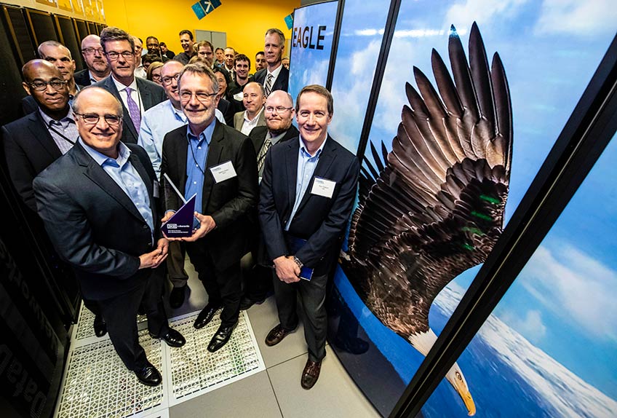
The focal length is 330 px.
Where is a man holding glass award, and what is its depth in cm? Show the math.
Location: (213, 192)
Edges: (196, 63), (226, 341)
Size in the image = sqrt((226 - 196)^2 + (341 - 63)^2) = 280 px
Physical size ≈ 166.5 cm
Depth = focal length * physical size / size in the image = 330 * 166.5 / 280 = 196.2 cm
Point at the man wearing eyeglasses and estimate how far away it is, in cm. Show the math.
Location: (109, 226)
Edges: (81, 93), (146, 384)
Size in the image = sqrt((146 - 81)^2 + (384 - 93)^2) = 298 px
Physical size ≈ 142.6 cm
Depth = focal length * physical size / size in the image = 330 * 142.6 / 298 = 157.9 cm
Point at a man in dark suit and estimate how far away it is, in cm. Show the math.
Location: (307, 220)
Edges: (303, 386), (313, 84)
Size in the image = sqrt((313 - 303)^2 + (386 - 84)^2) = 302 px
Physical size ≈ 174.6 cm
Depth = focal length * physical size / size in the image = 330 * 174.6 / 302 = 190.8 cm
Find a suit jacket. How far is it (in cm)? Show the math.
Location: (97, 221)
Edges: (68, 151), (125, 291)
Size in the image = sqrt((125 - 68)^2 + (291 - 151)^2) = 151 px
Physical size ≈ 69.1 cm
Depth = focal length * physical size / size in the image = 330 * 69.1 / 151 = 151.0 cm
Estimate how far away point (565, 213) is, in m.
1.089
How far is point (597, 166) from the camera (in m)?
1.018
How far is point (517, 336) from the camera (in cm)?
125.2
